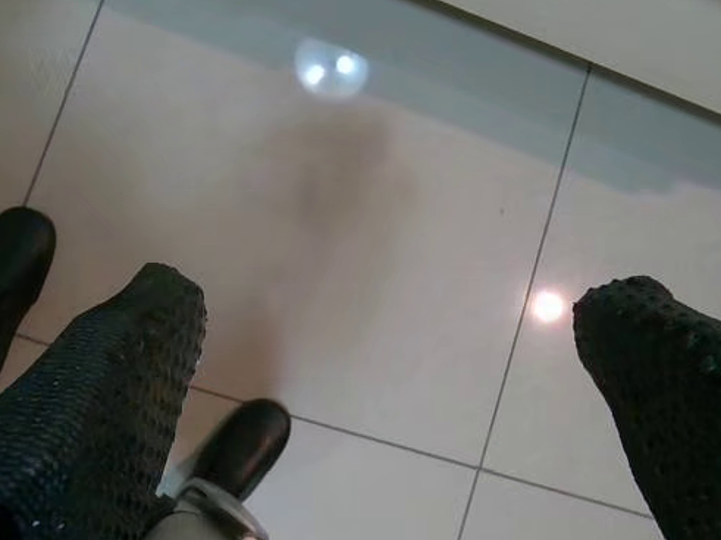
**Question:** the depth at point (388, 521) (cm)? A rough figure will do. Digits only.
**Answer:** 67

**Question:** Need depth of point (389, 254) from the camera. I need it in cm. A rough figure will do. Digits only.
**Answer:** 67

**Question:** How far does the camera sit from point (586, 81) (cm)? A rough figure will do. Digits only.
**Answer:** 72

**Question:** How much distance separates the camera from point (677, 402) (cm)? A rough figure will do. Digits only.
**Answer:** 8

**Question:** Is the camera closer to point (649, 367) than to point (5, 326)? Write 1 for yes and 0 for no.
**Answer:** 1

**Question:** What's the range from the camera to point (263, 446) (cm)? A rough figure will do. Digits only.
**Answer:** 62

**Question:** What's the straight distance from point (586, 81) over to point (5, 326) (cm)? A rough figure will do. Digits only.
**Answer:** 71

